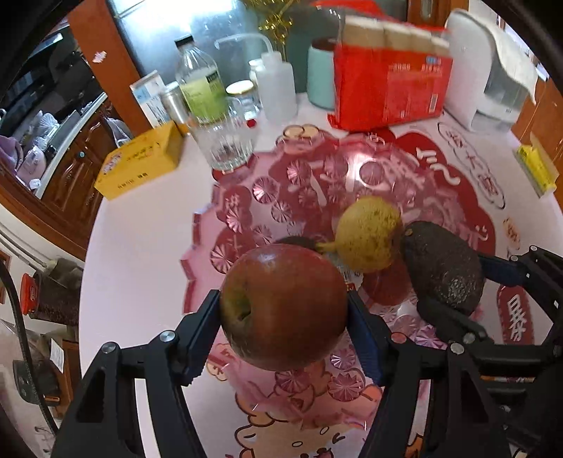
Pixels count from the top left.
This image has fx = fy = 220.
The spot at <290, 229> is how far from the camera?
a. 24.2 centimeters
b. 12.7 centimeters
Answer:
a. 24.2 centimeters
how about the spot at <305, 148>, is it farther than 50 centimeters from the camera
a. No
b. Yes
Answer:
a. No
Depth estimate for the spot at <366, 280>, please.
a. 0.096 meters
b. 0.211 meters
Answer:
b. 0.211 meters
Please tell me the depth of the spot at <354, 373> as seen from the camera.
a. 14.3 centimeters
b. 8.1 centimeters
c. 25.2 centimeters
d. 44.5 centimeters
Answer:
a. 14.3 centimeters
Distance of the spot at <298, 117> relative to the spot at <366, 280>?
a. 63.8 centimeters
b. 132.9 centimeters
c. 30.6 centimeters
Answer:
c. 30.6 centimeters
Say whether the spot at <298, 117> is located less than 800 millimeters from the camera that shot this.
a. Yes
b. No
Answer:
a. Yes
